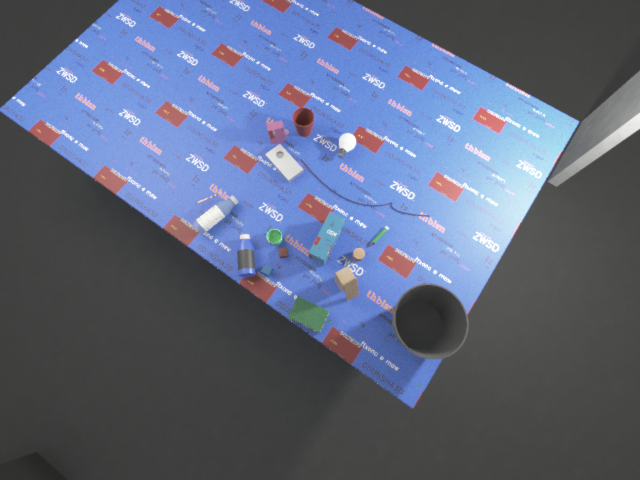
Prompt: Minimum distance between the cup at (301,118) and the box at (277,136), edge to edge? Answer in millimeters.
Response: about 35 mm

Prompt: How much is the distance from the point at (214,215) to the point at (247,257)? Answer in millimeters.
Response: about 174 mm

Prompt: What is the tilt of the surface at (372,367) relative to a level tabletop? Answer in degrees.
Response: about 0°

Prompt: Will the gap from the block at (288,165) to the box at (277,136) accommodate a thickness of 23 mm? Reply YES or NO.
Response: NO

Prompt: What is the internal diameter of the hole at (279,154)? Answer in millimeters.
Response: about 28 mm

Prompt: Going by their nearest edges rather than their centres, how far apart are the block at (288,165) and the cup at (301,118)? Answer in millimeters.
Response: about 74 mm

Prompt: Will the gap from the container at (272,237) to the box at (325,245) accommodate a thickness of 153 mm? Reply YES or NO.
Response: NO

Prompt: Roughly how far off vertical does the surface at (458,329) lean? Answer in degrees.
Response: about 8°

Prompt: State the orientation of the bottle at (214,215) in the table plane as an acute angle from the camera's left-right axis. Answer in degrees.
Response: about 42°

